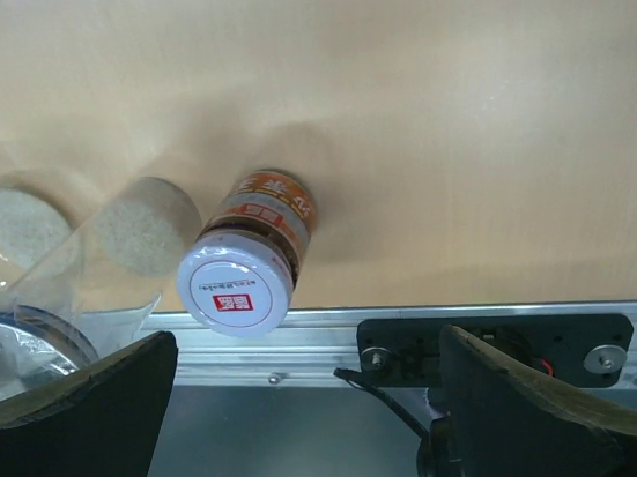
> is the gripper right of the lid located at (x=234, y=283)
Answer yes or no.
Yes.
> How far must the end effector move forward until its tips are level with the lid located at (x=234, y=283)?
It's 6.6 centimetres.
